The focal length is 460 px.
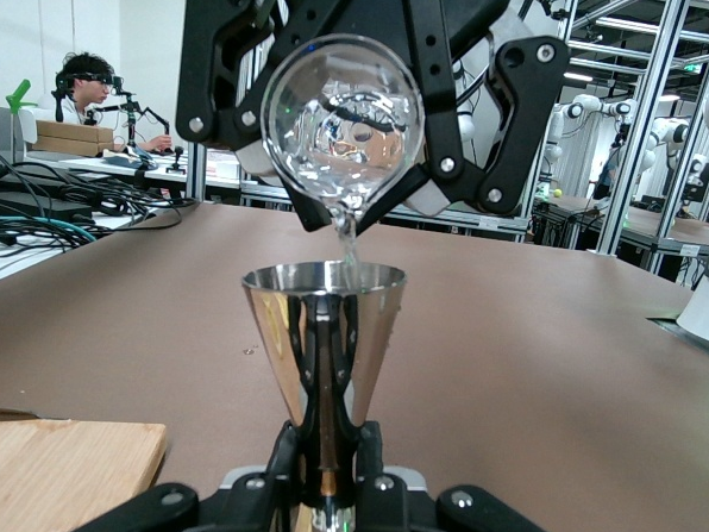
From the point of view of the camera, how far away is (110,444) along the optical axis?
27.9 cm

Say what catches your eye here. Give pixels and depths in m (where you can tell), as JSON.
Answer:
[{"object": "thin clear stream", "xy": [350, 236]}, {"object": "polished metal cone-shaped cup", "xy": [325, 340], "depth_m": 0.113}]

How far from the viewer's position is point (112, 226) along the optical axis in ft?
2.92

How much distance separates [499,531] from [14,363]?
1.394 ft

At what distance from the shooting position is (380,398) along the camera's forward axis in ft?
1.33

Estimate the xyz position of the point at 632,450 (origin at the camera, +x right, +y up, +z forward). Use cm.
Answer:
(23.2, -15.4, 37.7)

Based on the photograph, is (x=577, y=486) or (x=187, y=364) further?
(x=187, y=364)

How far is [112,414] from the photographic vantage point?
333mm

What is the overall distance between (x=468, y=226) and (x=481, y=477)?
167.7 centimetres

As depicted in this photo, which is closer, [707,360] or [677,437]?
[677,437]

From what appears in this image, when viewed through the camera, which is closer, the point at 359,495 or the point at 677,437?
the point at 359,495

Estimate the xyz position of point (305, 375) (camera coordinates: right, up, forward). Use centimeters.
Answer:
(-1.2, -2.8, 11.6)

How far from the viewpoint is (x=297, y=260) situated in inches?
32.54

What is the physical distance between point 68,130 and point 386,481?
8.468ft

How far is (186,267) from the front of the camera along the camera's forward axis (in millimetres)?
695

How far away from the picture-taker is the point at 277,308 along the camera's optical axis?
116 mm

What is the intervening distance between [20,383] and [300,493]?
1.065 ft

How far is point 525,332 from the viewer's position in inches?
24.25
